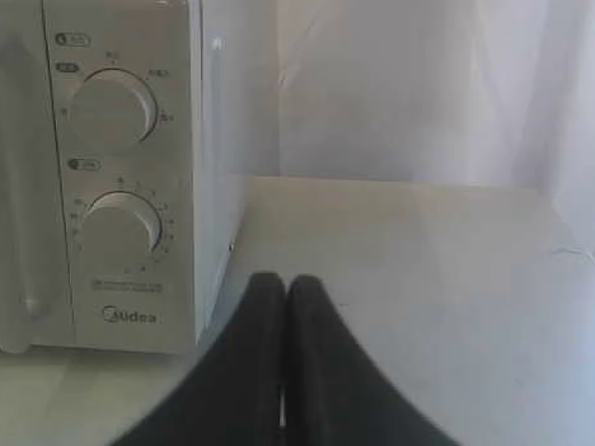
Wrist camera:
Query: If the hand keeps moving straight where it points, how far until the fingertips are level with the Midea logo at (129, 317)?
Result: 18.7 centimeters
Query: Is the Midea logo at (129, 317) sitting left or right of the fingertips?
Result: left
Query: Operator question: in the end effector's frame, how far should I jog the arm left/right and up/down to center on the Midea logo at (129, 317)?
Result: left 8.2 centimeters, down 12.9 centimeters
